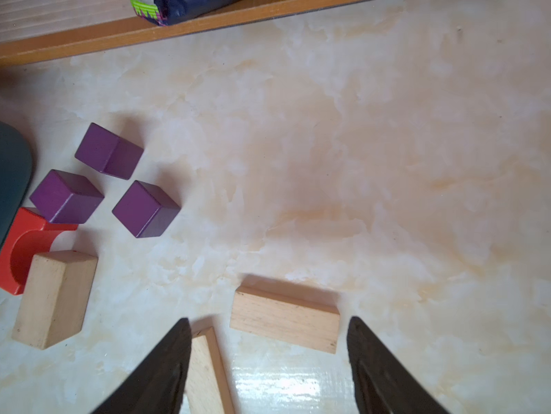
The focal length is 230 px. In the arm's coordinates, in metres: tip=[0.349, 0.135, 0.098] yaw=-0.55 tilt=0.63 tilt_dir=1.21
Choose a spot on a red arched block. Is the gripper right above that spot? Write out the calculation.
Red arched block: at (32, 235)
Where the gripper would land: (282, 289)
Gap right in the picture ~ -0.198 m
Gap up in the picture ~ 0.036 m
Picture right, in the arm's axes = (cos(yaw), sin(yaw)) = (cos(-0.55), sin(-0.55)) = (0.853, -0.523)
Picture up, in the arm's axes = (-sin(yaw), cos(yaw)) = (0.523, 0.853)
Move = gap right * picture right + gap up * picture up = -0.198 * (0.853, -0.523) + 0.036 * (0.523, 0.853) = (-0.150, 0.134) m
New position = tip + move = (0.349, 0.135) + (-0.150, 0.134) = (0.199, 0.269) m
Length of the move = sqrt((-0.150)**2 + 0.134**2) = 0.201 m
Lined up (within 0.02 m)? 0.201 >= 0.02, so no
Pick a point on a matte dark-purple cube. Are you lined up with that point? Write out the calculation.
Matte dark-purple cube: at (146, 210)
Where the gripper would land: (282, 289)
Gap right in the picture ~ -0.096 m
Gap up in the picture ~ 0.053 m
Picture right, in the arm's axes = (cos(yaw), sin(yaw)) = (cos(-0.55), sin(-0.55)) = (0.853, -0.523)
Picture up, in the arm's axes = (-sin(yaw), cos(yaw)) = (0.523, 0.853)
Move = gap right * picture right + gap up * picture up = -0.096 * (0.853, -0.523) + 0.053 * (0.523, 0.853) = (-0.054, 0.095) m
New position = tip + move = (0.349, 0.135) + (-0.054, 0.095) = (0.295, 0.230) m
Length of the move = sqrt((-0.054)**2 + 0.095**2) = 0.109 m
Lined up (within 0.02 m)? 0.109 >= 0.02, so no
